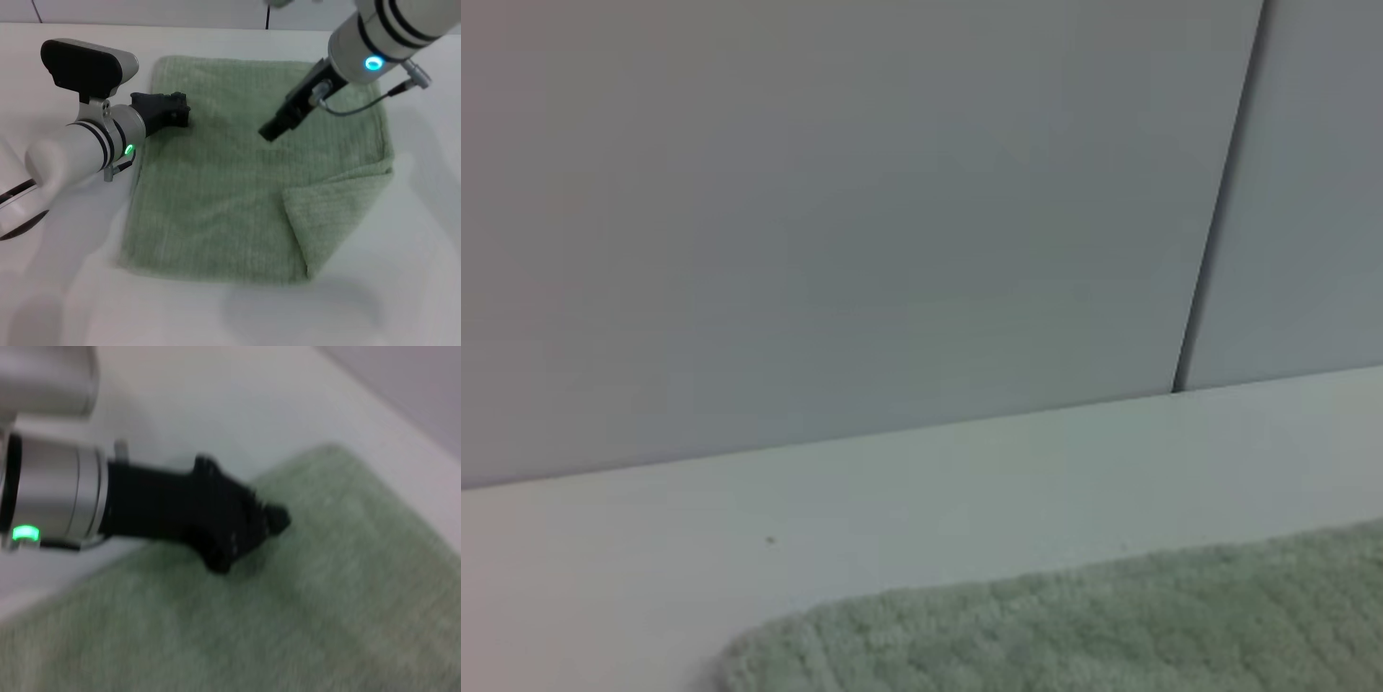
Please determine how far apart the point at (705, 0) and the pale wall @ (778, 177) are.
2.0 cm.
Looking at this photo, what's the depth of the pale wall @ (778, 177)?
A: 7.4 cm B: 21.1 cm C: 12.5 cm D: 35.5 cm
C
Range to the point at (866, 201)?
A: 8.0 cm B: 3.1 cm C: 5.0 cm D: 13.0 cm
D
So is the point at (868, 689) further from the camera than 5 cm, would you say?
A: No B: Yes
B
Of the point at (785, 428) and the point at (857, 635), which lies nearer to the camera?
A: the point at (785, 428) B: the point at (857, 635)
B
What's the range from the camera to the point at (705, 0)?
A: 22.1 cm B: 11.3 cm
B
